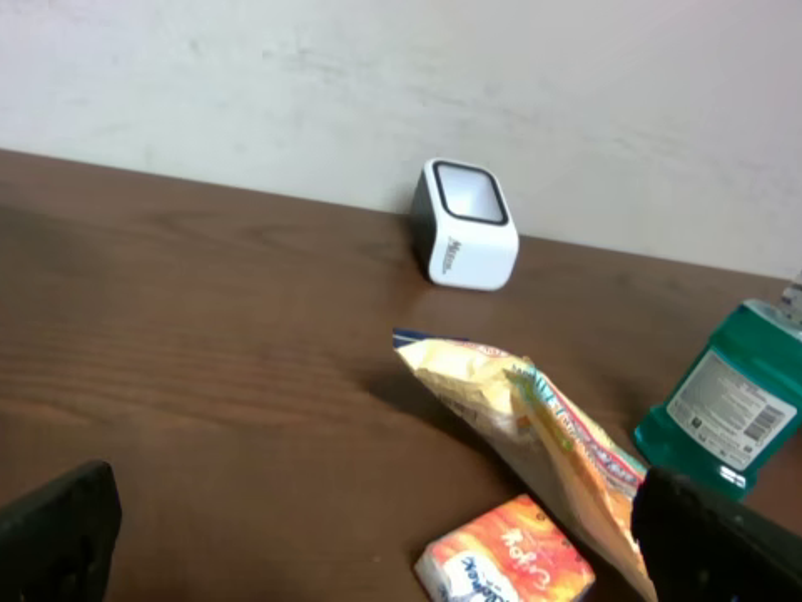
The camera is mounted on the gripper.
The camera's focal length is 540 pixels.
Would the teal bottle remain out ahead of the end effector after it moves 30 centimetres forward? No
remaining end effector advance to the packet at (582, 475) (centimeters)? Use a full sentence. In the pointing direction, the distance still to close between the jaws and the packet at (582, 475) is 13.2 centimetres.
How should I move, left or right, to get my gripper in line with the teal bottle? Use a full sentence. From the hand's current position, the teal bottle is to the right.
Sideways, where's the packet at (582, 475) compared to the fingertips (centimeters)? Use a full sentence. The left-right offset of the packet at (582, 475) with respect to the end effector is 10.4 centimetres right.
